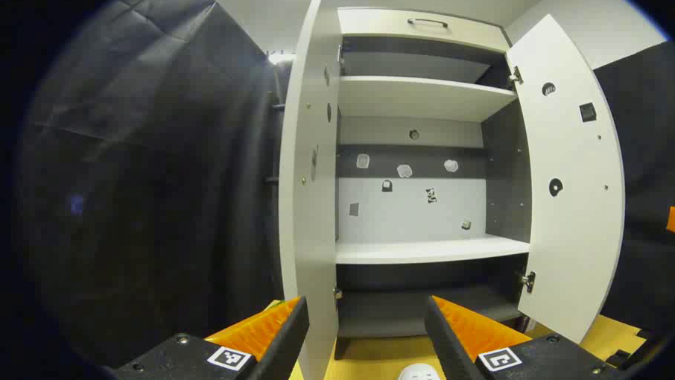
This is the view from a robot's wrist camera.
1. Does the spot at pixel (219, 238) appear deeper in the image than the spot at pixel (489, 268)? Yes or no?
yes
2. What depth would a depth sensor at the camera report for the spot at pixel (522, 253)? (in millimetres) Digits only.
420
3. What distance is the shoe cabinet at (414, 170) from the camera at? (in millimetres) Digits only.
697
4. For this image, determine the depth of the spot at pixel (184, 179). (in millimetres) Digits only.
573
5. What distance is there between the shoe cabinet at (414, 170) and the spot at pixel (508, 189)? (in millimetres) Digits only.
291
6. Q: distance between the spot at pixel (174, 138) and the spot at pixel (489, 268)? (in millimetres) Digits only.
1008
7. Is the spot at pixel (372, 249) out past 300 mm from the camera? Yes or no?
yes
